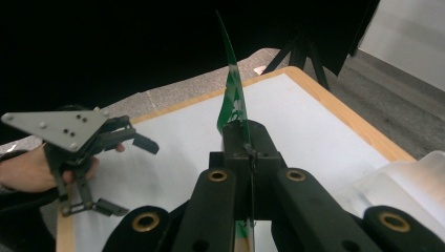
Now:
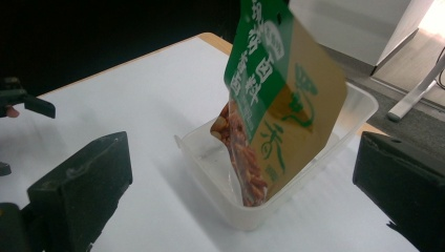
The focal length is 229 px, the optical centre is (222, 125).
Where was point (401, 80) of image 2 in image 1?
out of view
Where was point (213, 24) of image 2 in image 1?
[283, 38]
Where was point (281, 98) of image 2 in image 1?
out of view
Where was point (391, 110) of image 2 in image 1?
out of view
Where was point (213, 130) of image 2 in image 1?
hidden
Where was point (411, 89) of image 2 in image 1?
out of view
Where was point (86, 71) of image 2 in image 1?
[157, 74]
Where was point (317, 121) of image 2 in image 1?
out of view
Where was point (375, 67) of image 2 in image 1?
out of view
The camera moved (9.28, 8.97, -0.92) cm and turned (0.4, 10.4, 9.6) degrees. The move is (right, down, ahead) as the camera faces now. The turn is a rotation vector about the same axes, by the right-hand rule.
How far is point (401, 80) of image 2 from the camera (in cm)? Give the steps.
In image 1: out of view, so can't triangulate
Depth ≈ 153.8 cm
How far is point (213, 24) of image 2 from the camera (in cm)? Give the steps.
In image 1: (283, 38)
Lens distortion: small
Corrected for the turn = (283, 38) rotated by (-0.4, -10.4, -9.6) degrees = (226, 37)
Disparity in x = 226 - 213 = 13 px
Pixels from centre = 226 - 222 = 4 px
Depth = (focal length · move right - pixels from centre · move ahead) / disparity = (229 · 9.28 - 4 · (-0.92)) / 13 = (2125.12 - (-3.68)) / 13 = 2128.8 / 13 = 163.8 cm
